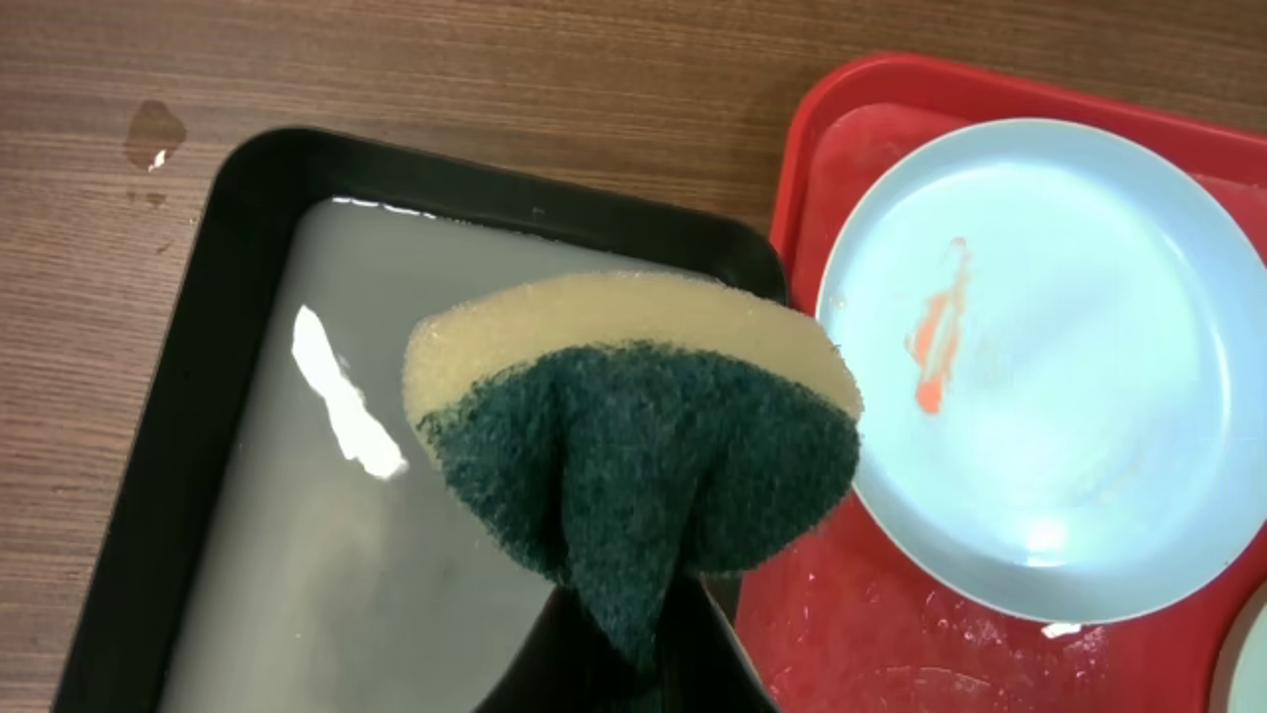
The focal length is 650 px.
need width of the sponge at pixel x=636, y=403 Around 4.3 centimetres.
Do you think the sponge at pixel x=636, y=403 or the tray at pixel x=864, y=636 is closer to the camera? The sponge.
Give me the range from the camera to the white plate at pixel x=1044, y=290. Around 25.8 centimetres.
